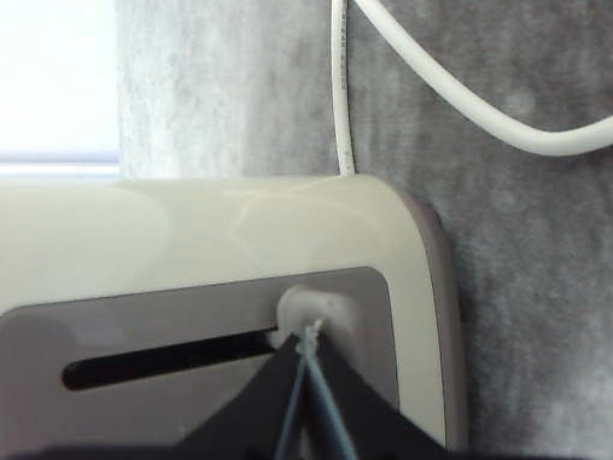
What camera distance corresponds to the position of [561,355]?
6.53 inches

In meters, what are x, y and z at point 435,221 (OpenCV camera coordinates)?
(0.049, -0.003, 0.208)

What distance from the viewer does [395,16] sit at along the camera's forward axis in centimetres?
22.3

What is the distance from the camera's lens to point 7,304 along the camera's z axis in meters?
0.134

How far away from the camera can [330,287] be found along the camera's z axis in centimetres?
17.5

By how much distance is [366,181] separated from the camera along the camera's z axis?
21.2 centimetres

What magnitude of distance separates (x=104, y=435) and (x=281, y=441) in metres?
0.079

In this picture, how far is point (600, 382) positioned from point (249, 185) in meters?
0.124

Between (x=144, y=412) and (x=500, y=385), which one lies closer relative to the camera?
(x=144, y=412)

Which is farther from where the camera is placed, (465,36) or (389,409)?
(465,36)

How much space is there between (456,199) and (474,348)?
55 mm

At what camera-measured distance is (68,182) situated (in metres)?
0.165

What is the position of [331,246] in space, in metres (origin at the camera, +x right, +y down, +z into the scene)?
(0.008, 0.006, 0.180)

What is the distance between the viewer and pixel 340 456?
0.086m

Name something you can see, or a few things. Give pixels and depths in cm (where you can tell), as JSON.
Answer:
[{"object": "button", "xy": [316, 308], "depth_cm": 16.5}, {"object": "white cord", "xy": [497, 121]}]

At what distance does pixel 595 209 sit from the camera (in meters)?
0.154

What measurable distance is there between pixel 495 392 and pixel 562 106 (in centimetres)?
9.8

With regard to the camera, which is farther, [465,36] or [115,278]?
[465,36]
